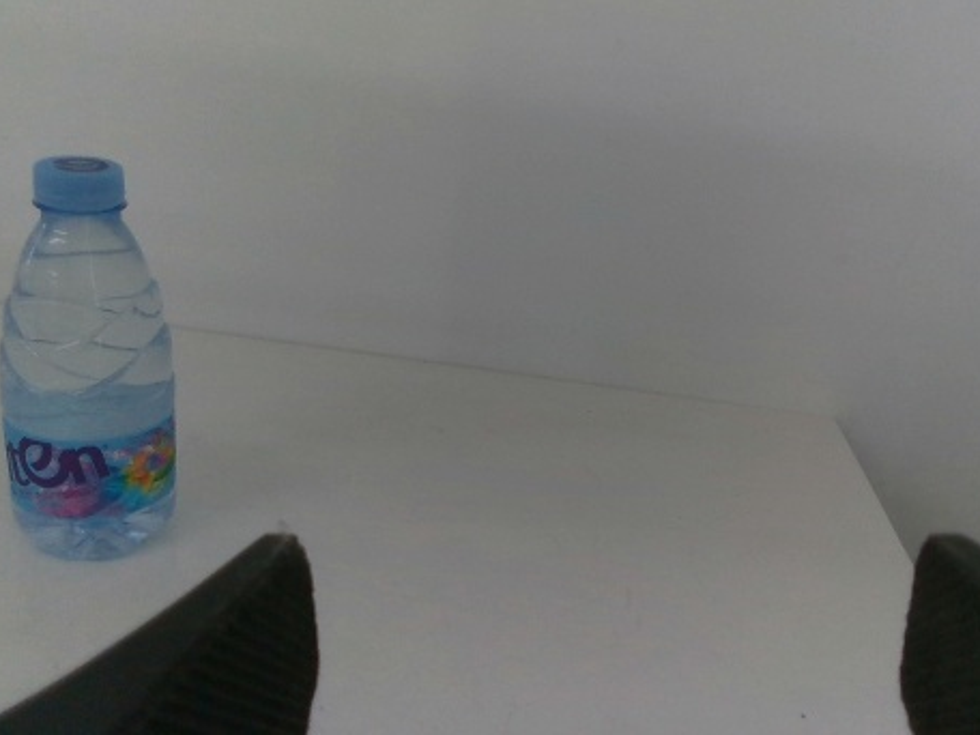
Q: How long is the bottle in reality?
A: around 16.6 cm
